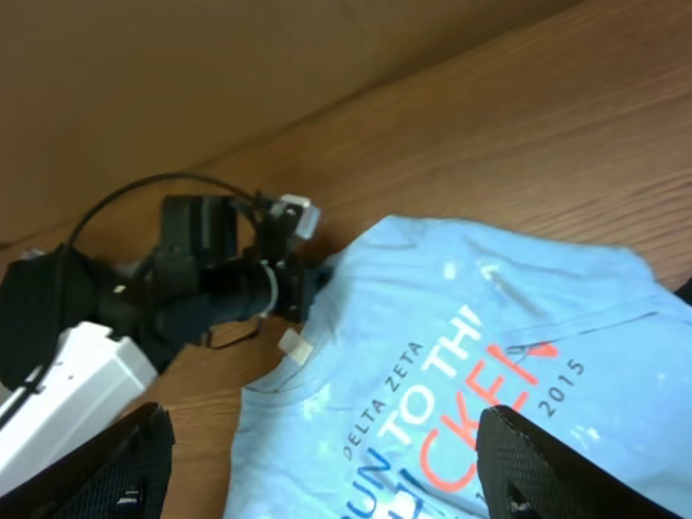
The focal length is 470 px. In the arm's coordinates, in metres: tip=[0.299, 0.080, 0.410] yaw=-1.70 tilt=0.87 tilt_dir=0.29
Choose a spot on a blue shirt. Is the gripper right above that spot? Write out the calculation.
Blue shirt: pixel (476, 316)
Going straight down, the gripper lands at: (510, 425)
Gap right in the image ~ -0.022 m
Gap up in the image ~ 0.111 m
Image right, in the arm's axes = (cos(yaw), sin(yaw)) = (cos(-1.70), sin(-1.70)) = (-0.129, -0.992)
Image up, in the arm's axes = (-sin(yaw), cos(yaw)) = (0.992, -0.129)
Move = gap right * image right + gap up * image up = -0.022 * (-0.129, -0.992) + 0.111 * (0.992, -0.129) = (0.113, 0.008) m
Goal = tip + move = (0.299, 0.080) + (0.113, 0.008) = (0.412, 0.088) m
Distance to move = sqrt(0.113**2 + 0.008**2) = 0.113 m
Lined up (within 0.02 m)? 0.113 >= 0.02, so no
